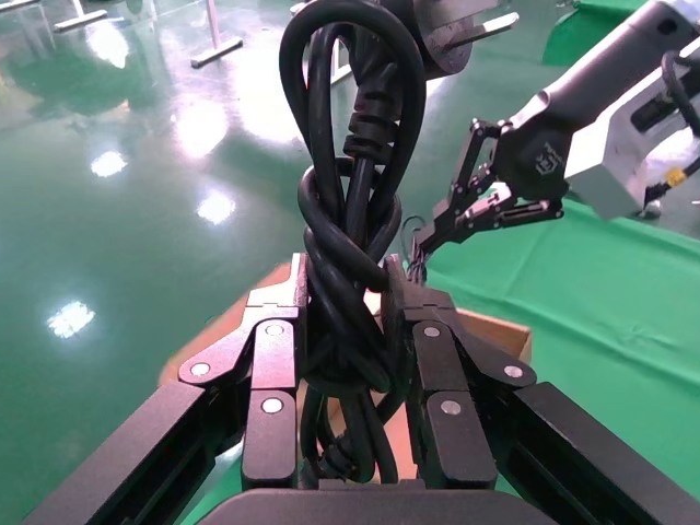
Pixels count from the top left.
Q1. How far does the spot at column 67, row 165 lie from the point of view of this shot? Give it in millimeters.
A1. 2260

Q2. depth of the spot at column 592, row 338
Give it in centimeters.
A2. 65.2

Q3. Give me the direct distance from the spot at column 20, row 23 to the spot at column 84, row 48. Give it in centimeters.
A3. 88.0

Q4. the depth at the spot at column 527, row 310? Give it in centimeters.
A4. 68.3

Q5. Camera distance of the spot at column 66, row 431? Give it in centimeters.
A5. 130.4

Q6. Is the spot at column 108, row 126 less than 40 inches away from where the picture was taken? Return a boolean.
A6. false

